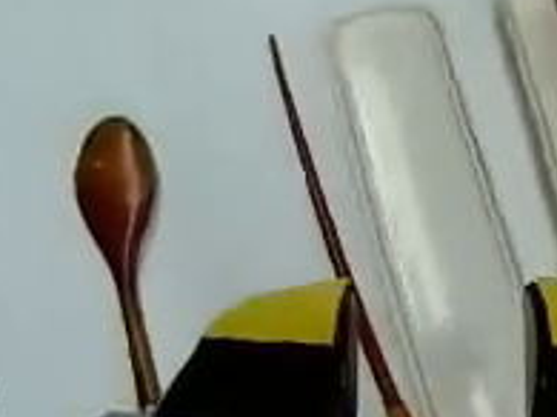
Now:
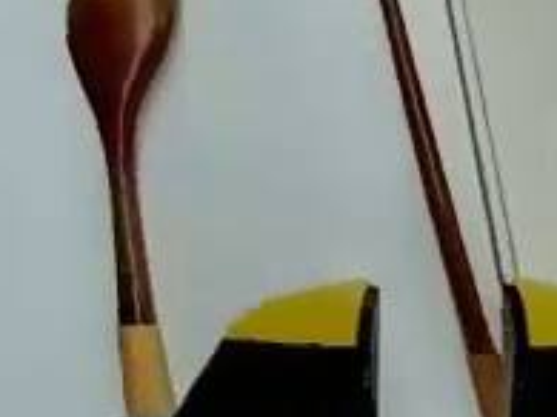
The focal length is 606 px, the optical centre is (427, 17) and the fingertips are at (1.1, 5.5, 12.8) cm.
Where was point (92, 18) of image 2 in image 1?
[95, 186]
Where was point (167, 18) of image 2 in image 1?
[149, 188]
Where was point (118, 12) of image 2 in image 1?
[114, 182]
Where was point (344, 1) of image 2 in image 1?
[275, 170]
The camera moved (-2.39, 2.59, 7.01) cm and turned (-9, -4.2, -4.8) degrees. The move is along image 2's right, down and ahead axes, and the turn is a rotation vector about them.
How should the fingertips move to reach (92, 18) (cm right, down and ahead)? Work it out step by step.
In image 1: (95, 186)
Lens distortion: too large to triangulate
Depth by eye ≈ 17.2 cm
Right of the camera ≈ -10.7 cm
Down from the camera ≈ 0.0 cm
From the fingertips = (right, down, depth) − fingertips = (-10.7, 0.0, 17.2) − (1.1, 5.5, 12.8) = (-11.8, -5.5, 4.4) cm
Is that point where the fingertips would close? no
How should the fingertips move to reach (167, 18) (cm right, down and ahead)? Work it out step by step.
In image 1: (149, 188)
Lens distortion: too large to triangulate
Depth by eye ≈ 17.7 cm
Right of the camera ≈ -8.1 cm
Down from the camera ≈ 0.0 cm
From the fingertips = (right, down, depth) − fingertips = (-8.1, 0.0, 17.7) − (1.1, 5.5, 12.8) = (-9.2, -5.5, 4.9) cm
Is that point where the fingertips would close? no
